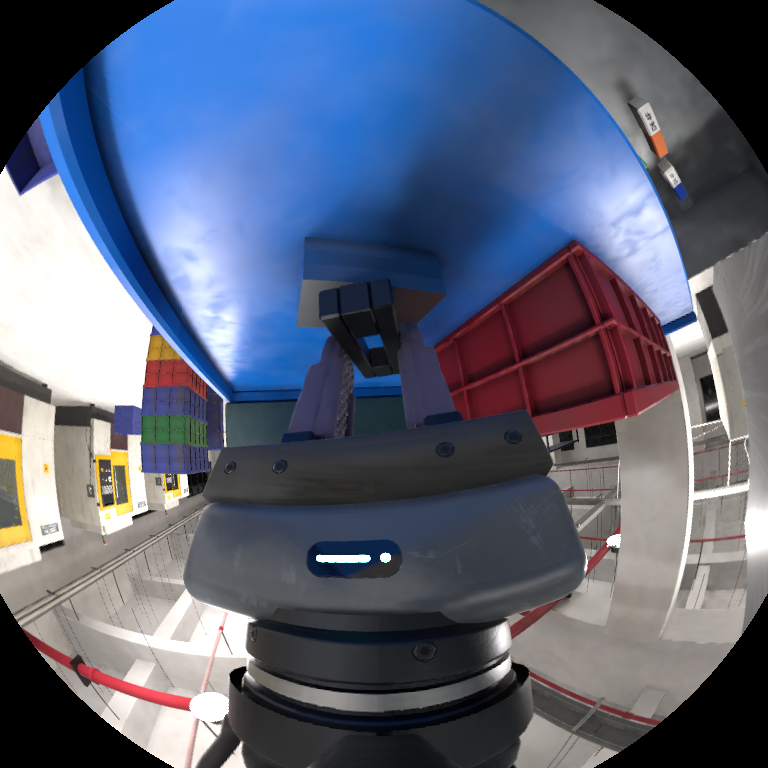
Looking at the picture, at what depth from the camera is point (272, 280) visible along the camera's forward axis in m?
0.151

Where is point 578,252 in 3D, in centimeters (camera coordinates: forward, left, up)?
(12.9, -13.2, 9.0)

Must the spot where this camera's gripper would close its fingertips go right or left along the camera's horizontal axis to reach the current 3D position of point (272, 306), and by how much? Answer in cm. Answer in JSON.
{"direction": "left", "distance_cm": 7.9}

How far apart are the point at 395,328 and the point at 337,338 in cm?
2.7

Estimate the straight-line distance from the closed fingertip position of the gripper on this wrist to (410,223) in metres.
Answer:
0.074

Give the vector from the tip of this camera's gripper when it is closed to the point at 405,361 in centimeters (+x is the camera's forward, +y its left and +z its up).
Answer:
(-4.0, -1.4, -1.1)

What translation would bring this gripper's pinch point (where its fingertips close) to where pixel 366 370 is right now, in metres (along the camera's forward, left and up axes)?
(0.022, 0.006, -0.011)

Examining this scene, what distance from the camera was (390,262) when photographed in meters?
0.135

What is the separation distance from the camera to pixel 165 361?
4.002ft

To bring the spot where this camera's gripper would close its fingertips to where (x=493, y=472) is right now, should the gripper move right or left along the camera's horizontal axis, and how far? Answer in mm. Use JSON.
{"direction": "right", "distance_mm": 30}

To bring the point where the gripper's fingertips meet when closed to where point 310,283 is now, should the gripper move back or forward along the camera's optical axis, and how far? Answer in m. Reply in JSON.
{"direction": "back", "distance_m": 0.034}

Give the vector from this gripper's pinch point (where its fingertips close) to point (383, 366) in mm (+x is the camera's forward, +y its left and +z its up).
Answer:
(18, -5, -9)

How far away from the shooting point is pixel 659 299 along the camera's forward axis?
19.5cm

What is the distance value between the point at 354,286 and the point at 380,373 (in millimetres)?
91

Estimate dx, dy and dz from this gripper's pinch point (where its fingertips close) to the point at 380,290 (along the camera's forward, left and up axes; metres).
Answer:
(-0.054, -0.004, 0.016)

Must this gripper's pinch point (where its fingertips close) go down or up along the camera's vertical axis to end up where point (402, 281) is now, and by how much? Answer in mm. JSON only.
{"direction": "up", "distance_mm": 35}

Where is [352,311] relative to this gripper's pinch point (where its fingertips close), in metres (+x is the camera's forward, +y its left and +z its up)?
(-0.054, 0.007, 0.007)

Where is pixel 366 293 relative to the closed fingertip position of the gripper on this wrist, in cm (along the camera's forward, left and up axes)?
(-5.3, 0.2, 1.5)

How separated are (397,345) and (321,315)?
0.163 ft

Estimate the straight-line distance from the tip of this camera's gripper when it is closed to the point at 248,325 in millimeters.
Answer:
124
